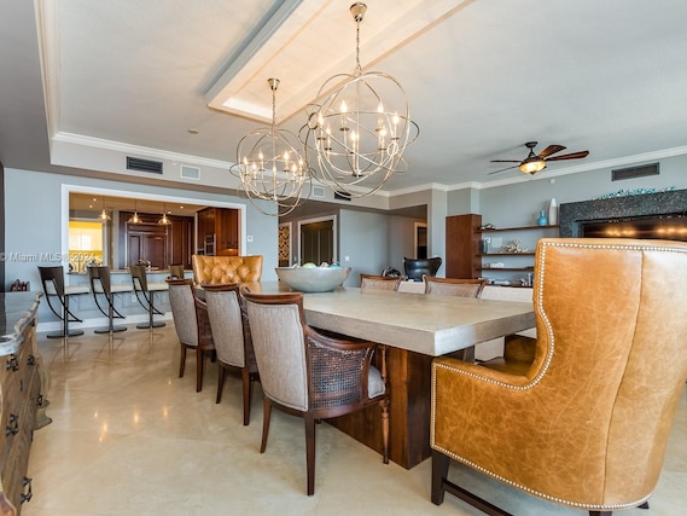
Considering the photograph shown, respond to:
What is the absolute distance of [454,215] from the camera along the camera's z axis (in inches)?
291

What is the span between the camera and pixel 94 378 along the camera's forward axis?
9.80ft

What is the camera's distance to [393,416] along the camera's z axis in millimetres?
1843

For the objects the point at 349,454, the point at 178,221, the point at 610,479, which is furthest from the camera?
the point at 178,221

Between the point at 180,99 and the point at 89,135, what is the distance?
179 centimetres

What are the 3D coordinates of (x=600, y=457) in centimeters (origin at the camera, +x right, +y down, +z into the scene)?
(76, 60, 110)

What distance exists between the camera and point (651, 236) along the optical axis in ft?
17.6

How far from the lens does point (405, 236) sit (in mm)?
9794

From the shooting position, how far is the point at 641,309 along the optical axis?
3.26ft

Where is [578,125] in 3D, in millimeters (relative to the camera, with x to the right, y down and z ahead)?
(2720, -1538, 4266)

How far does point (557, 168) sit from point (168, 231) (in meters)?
9.03

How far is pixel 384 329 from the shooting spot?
4.72ft

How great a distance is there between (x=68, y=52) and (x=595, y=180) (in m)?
6.94

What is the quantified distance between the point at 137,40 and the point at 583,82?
370 cm

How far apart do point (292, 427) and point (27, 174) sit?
5010 mm

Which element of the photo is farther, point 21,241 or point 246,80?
point 21,241

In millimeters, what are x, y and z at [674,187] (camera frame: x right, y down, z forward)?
(4605, -974, 5193)

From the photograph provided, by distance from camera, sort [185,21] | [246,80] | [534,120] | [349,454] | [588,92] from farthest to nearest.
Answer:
[534,120] → [588,92] → [246,80] → [185,21] → [349,454]

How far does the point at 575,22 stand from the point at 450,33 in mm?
803

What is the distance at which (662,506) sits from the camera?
155 centimetres

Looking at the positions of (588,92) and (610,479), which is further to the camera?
(588,92)

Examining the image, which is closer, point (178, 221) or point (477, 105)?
point (477, 105)

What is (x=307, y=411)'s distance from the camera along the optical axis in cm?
162
